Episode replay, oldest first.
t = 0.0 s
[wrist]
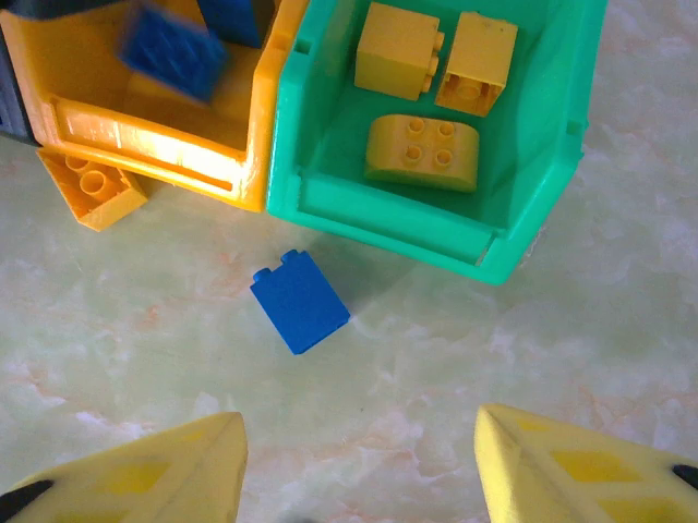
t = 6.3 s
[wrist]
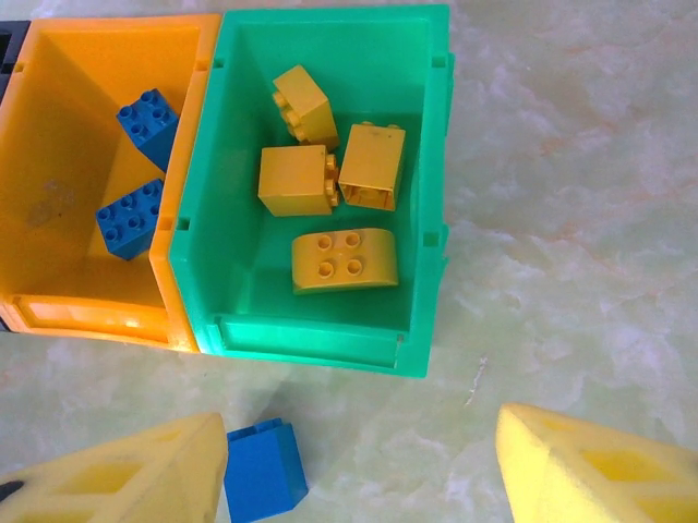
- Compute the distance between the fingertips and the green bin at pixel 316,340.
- 12.0 cm.
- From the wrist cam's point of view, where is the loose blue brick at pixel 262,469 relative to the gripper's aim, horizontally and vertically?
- Left by 4.6 cm, down by 10.8 cm.
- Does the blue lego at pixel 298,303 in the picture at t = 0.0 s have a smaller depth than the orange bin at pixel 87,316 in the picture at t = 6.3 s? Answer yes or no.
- Yes.
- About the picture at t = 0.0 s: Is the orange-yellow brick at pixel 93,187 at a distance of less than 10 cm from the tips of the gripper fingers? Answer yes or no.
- No.
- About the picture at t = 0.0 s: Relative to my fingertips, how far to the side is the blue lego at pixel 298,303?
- Left by 2.7 cm.
